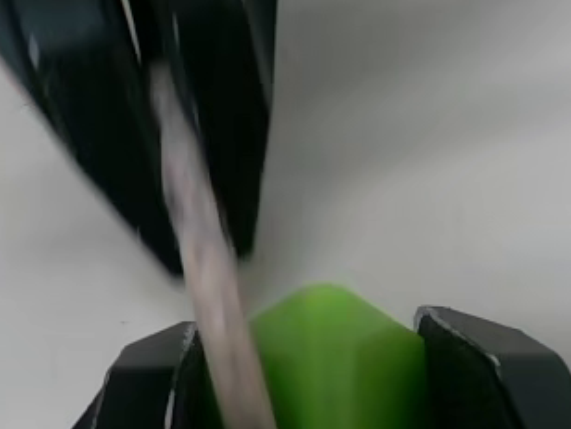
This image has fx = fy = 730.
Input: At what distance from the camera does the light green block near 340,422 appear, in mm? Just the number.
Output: 76
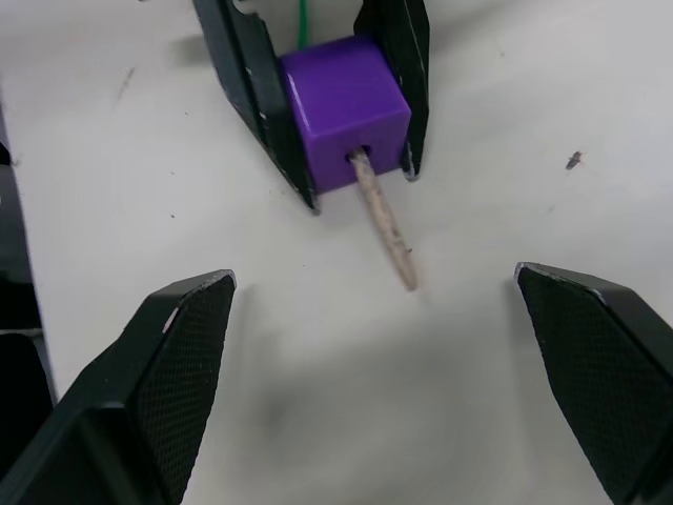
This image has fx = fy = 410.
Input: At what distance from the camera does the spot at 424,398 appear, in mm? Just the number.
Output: 105
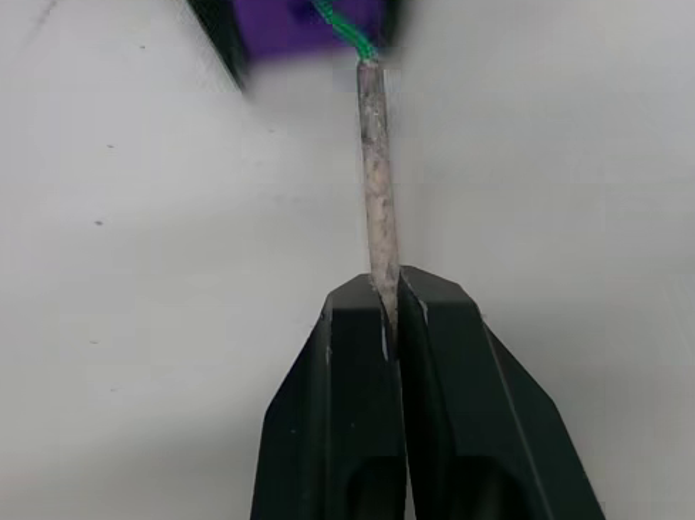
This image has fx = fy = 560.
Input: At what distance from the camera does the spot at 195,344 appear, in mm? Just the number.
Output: 102
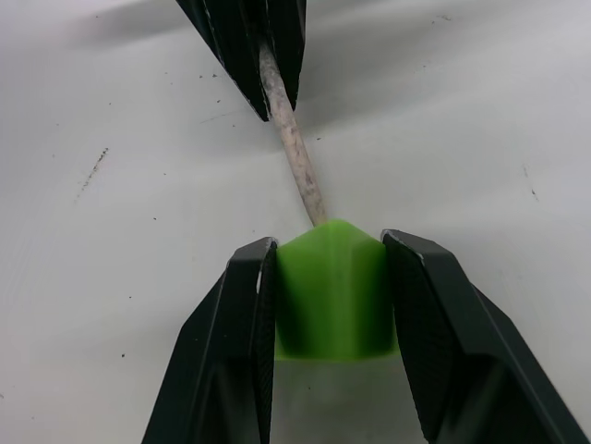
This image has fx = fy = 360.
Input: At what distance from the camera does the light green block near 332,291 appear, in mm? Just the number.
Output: 79
